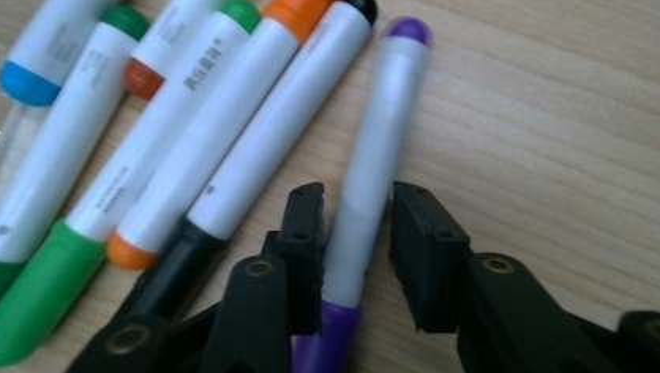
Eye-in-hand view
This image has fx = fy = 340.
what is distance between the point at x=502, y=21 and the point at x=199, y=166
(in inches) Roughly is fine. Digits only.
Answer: 4
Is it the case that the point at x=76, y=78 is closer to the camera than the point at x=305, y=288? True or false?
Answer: false
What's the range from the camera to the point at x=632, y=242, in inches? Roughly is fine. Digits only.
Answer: 4
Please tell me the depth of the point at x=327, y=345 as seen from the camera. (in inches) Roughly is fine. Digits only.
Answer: 4
